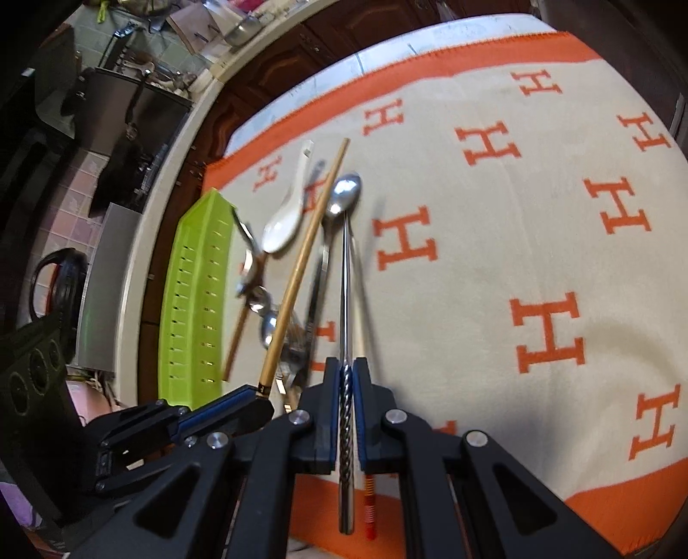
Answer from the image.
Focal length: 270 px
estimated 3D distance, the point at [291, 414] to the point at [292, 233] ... 196 millimeters
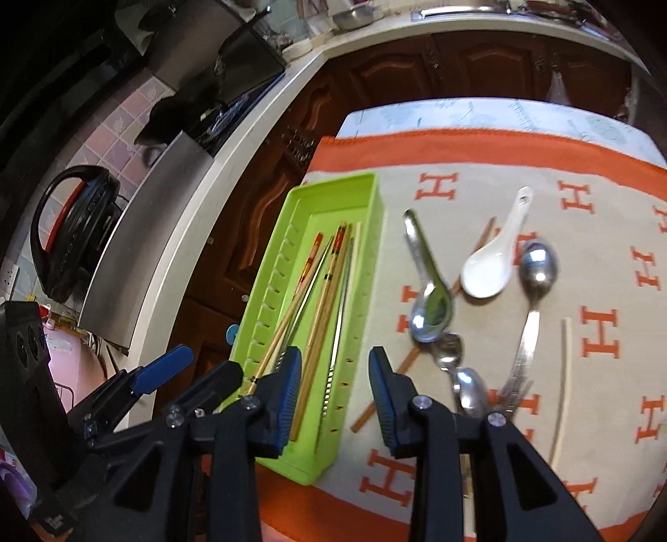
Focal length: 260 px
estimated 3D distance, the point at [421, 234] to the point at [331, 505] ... 267 millimeters
